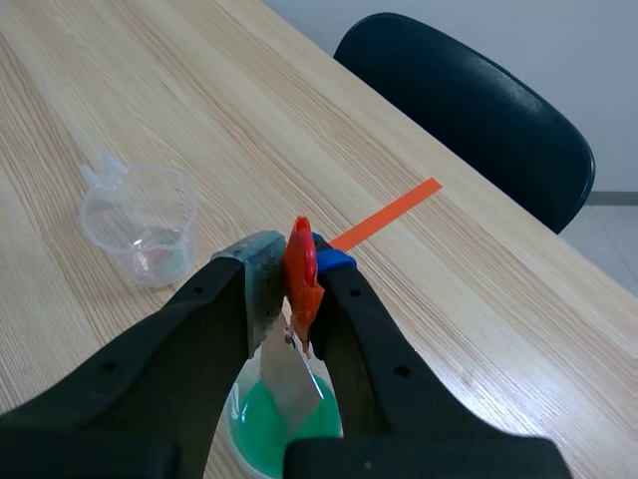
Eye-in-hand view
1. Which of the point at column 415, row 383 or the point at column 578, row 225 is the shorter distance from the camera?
point at column 415, row 383
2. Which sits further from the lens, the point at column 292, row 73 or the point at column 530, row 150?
point at column 292, row 73
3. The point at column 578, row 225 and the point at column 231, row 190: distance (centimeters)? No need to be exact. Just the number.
143
